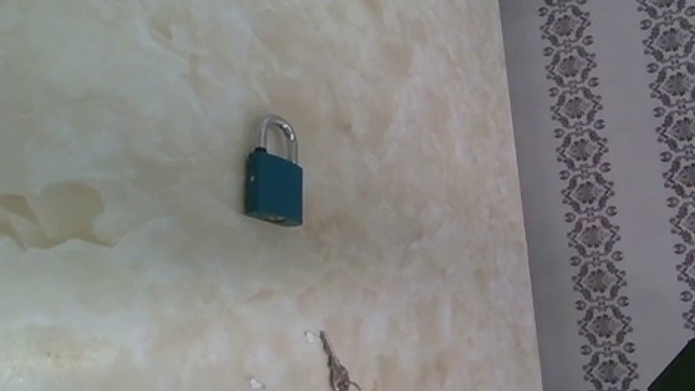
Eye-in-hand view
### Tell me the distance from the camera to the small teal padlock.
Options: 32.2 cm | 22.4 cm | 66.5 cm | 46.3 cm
32.2 cm

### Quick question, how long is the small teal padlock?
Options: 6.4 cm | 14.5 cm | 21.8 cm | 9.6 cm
6.4 cm

